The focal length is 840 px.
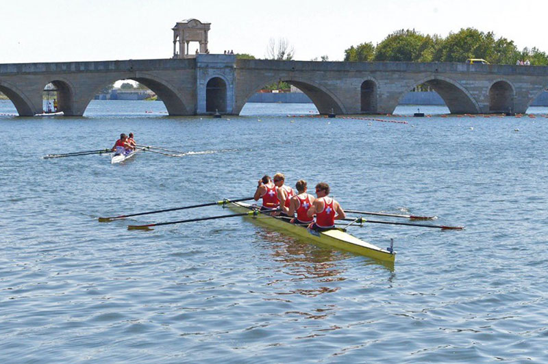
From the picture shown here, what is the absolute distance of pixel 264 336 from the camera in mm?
11094

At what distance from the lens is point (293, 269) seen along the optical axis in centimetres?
1507

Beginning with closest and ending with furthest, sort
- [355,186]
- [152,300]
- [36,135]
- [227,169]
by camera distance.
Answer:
[152,300] → [355,186] → [227,169] → [36,135]

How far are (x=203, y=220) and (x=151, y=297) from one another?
7356 millimetres

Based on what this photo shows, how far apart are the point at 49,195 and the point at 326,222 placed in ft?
37.1

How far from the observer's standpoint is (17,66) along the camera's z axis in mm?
63562

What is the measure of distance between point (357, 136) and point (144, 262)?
38.3 meters

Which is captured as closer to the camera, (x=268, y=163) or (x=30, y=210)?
(x=30, y=210)

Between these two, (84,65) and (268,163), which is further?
(84,65)

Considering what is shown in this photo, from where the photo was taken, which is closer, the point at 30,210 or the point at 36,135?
the point at 30,210

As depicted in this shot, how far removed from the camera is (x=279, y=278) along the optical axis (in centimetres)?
1435

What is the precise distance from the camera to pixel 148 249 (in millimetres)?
16781

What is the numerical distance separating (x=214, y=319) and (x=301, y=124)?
5391 centimetres

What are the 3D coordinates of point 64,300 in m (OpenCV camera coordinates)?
(-3.19, 1.81, 12.70)

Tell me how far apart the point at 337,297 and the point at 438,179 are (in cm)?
1755

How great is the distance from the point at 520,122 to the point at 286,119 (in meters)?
20.2

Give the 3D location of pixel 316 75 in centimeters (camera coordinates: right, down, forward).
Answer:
(381, -948, 7444)

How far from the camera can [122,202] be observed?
23812 mm

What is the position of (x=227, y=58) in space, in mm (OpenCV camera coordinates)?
(-3999, -10538, 71250)

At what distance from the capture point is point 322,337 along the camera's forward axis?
1108 centimetres

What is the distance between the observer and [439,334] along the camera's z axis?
11.2 m

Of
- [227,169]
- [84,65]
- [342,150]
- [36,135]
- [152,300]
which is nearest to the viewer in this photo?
[152,300]

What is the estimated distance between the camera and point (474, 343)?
10.8 metres
